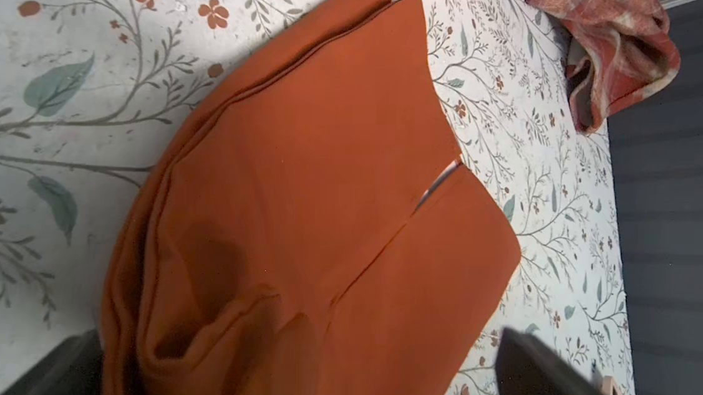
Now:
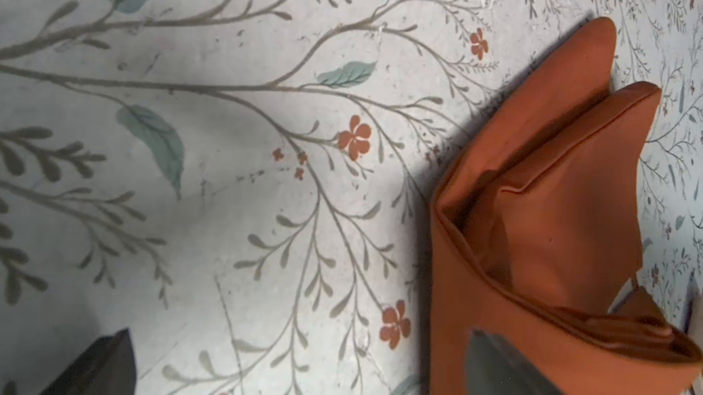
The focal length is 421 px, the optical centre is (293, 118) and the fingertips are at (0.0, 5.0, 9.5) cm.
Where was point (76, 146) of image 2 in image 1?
out of view
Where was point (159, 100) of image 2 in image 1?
[62, 174]
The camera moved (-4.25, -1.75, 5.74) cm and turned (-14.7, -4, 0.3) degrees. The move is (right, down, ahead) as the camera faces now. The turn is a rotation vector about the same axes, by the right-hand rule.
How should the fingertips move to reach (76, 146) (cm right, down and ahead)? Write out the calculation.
Same point in image 1: out of view, so can't triangulate
Depth by eye ≈ 9.9 cm
Right of the camera = (x - centre x) * depth / focal length = (76 - 293) * 9.9 / 421 = -5.1 cm
Down from the camera = (y - centre y) * depth / focal length = (146 - 118) * 9.9 / 421 = 0.7 cm
From the fingertips = (right, down, depth) - fingertips = (-5.1, 0.7, 9.9) - (0.0, 5.0, 9.5) = (-5.1, -4.3, 0.4) cm
Would the fingertips close on that exact spot? no
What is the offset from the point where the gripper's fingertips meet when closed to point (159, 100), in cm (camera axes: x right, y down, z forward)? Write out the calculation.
Same point in image 1: (62, 174)
Lens distortion: small
Corrected for the turn = (62, 174) rotated by (14.7, 4, -0.3) degrees = (99, 66)
Shift in x = 99 - 159 = -60 px
Pixels from centre = 99 - 293 = -194 px
Depth = (focal length * move right - pixels from centre * move ahead) / shift = (421 * (-4.25) - (-194) * 5.74) / (-60) = (-1789.25 - (-1113.56)) / (-60) = -675.69 / (-60) = 11.3 cm
Right of the camera = (x - centre x) * depth / focal length = (159 - 293) * 11.3 / 421 = -3.6 cm
Down from the camera = (y - centre y) * depth / focal length = (100 - 118) * 11.3 / 421 = -0.5 cm
From the fingertips = (right, down, depth) - fingertips = (-3.6, -0.5, 11.3) - (0.0, 5.0, 9.5) = (-3.6, -5.5, 1.8) cm
Would the fingertips close on that exact spot? no
